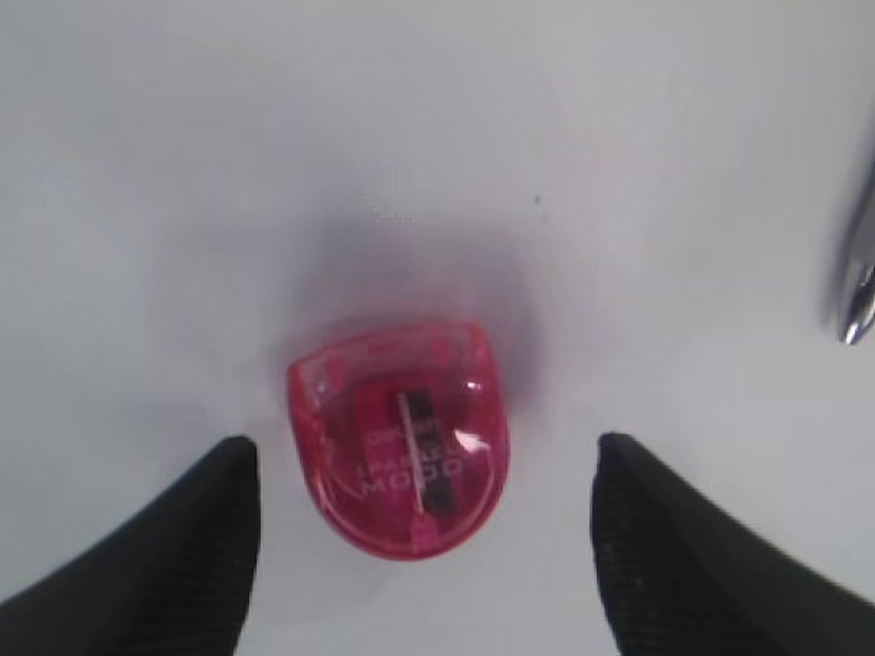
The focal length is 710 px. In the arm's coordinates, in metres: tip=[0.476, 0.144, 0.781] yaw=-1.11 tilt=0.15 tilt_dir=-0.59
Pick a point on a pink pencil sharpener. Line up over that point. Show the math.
Pink pencil sharpener: at (395, 453)
Where the gripper would land: (428, 484)
Gap right in the picture ≈ -0.006 m
Gap up in the picture ≈ 0.006 m
Picture right, in the arm's axes = (cos(yaw), sin(yaw)) = (cos(-1.11), sin(-1.11)) = (0.445, -0.896)
Picture up, in the arm's axes = (-sin(yaw), cos(yaw)) = (0.896, 0.445)
Move = gap right * picture right + gap up * picture up = -0.006 * (0.445, -0.896) + 0.006 * (0.896, 0.445) = (0.003, 0.008) m
New position = tip + move = (0.476, 0.144) + (0.003, 0.008) = (0.479, 0.152) m
Distance to move = sqrt(0.003^2 + 0.008^2) = 0.009 m
Lined up before the move (within 0.02 m)? 0.009 < 0.02, so yes
